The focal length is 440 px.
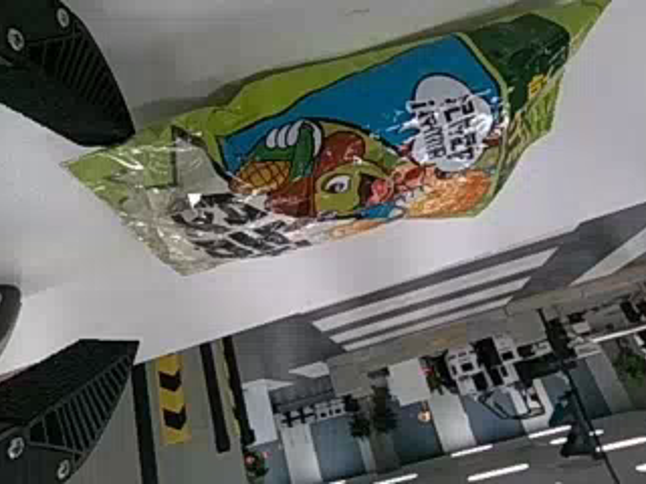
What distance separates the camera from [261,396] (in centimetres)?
729.0

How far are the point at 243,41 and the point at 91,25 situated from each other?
6.1 cm

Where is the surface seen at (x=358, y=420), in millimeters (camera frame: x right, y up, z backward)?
(1113, -5821, -14399)

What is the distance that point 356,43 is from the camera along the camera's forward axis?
211mm

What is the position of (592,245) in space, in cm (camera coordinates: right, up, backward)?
(246.1, -2.7, -421.6)

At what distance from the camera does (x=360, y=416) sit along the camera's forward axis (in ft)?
47.406

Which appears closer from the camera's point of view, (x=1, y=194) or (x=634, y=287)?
(x=1, y=194)

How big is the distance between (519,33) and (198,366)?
2.625 meters

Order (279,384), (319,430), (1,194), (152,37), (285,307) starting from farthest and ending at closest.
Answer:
(319,430), (279,384), (285,307), (1,194), (152,37)

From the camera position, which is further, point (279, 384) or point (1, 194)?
point (279, 384)

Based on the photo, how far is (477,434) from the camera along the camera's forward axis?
45.346 feet

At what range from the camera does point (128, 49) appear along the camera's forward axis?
174 mm

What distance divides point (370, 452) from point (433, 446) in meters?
1.944

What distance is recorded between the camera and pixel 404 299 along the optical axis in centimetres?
423.6

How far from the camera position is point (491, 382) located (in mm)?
9012

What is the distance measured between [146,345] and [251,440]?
215.4 cm

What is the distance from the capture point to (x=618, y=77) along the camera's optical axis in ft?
0.958

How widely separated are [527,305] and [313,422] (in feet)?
34.051

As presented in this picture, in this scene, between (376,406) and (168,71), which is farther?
(376,406)

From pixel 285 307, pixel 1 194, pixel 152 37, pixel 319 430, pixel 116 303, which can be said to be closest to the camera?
pixel 152 37

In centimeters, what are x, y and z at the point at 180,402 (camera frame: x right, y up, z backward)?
(-73.4, -82.7, -220.0)

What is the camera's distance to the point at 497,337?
28.460ft

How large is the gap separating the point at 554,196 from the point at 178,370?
220.2 cm
